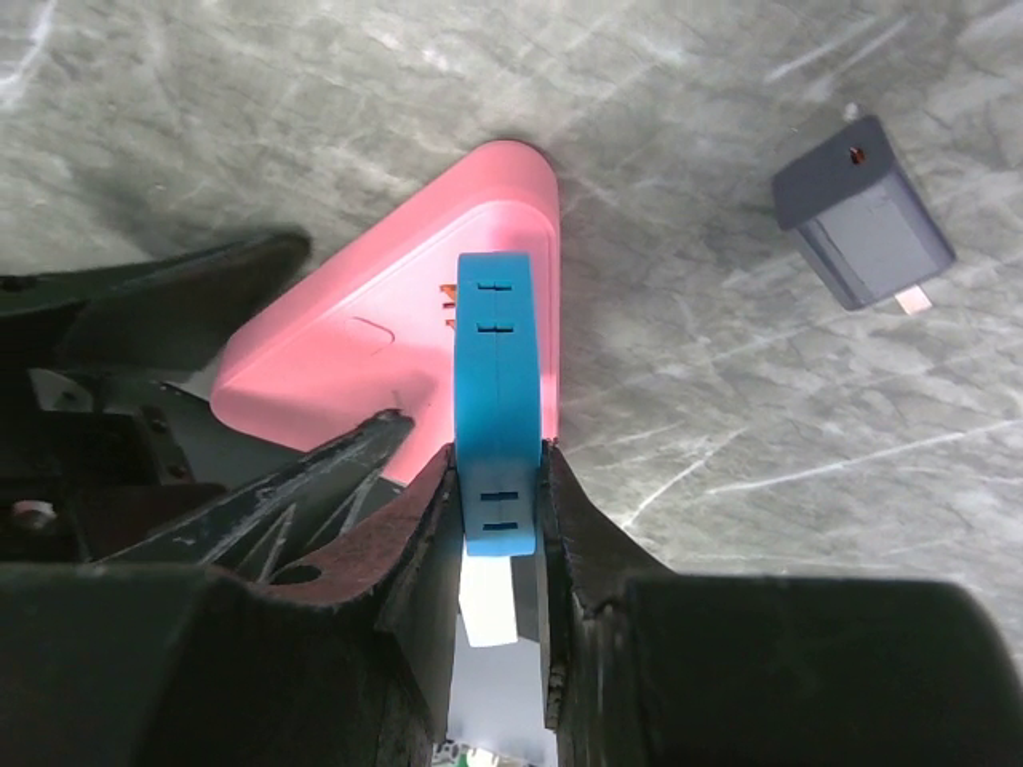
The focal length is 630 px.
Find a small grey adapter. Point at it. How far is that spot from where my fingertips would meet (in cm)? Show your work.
Where the fingertips would meet: pixel (500, 458), depth ≈ 14.9 cm
Small grey adapter: pixel (865, 230), depth ≈ 14.6 cm
Forward = object depth - fingertip depth = 14.6 - 14.9 = -0.3 cm
Right of the fingertips ≈ 8.5 cm
Down from the fingertips ≈ -5.3 cm
Total distance = √(forward² + right² + down²) = √((-0.3)² + 8.5² + (-5.3)²) = 10.0 cm
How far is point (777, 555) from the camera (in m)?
0.313
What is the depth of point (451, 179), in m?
0.167
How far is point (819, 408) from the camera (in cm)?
23.2
